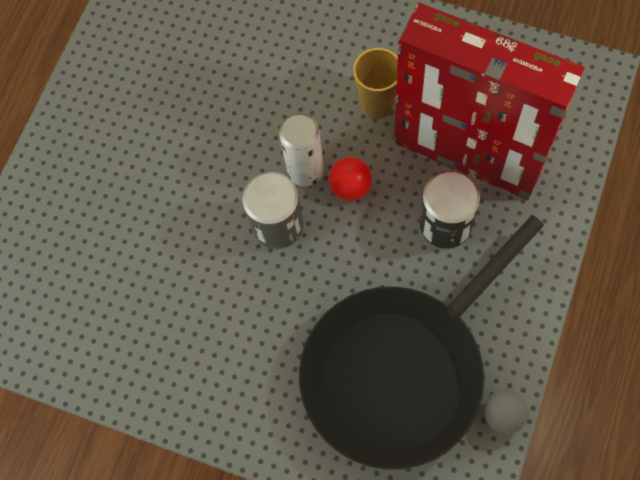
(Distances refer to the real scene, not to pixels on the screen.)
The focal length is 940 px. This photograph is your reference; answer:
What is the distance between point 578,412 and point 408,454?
927mm

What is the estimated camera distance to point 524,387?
4.105 feet

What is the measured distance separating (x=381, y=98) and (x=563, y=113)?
30.8cm

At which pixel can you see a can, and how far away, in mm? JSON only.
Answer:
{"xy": [273, 210], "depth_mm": 1237}

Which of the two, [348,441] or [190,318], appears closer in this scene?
[348,441]

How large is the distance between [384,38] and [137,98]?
38.7 centimetres

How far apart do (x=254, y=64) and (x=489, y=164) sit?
15.66 inches

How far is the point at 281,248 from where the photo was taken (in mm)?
1330

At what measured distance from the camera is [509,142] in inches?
47.65

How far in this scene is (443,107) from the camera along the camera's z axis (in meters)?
1.21

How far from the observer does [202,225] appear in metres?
1.35

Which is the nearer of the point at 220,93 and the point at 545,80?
the point at 545,80

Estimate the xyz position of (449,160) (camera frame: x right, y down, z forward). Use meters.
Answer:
(0.184, -0.113, 1.342)

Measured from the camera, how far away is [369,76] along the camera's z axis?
1368mm

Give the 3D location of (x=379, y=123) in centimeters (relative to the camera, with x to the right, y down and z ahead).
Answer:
(8.8, -17.2, 139.3)

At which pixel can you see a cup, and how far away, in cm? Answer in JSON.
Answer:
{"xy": [376, 75], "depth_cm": 137.0}

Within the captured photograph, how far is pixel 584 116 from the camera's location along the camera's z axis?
4.522ft

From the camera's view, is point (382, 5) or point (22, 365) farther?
point (382, 5)

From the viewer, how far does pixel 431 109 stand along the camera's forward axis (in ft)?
4.03
